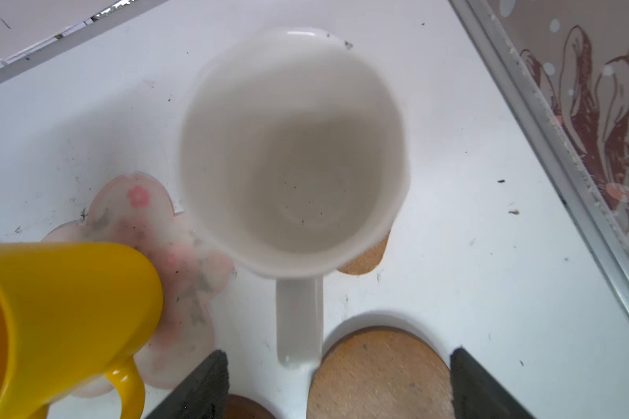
(1) If the hand sits mid-frame, which side of it, right or left, has less room to spare because of the aluminium corner post at (576, 181)?
Solution: right
(2) Which way should the pink flower coaster at (182, 264) slide to reach the nearer side edge of the photo, left or right?
Solution: left
(3) Turning the photo upside down by spinning it 180 degrees, on which side would the pink flower coaster at (182, 264) appear, left or right?
Solution: right
(4) If each half of the frame held a separate inventory, which half's inventory, left or right, would be missing the aluminium corner post at (576, 181)?
Solution: left
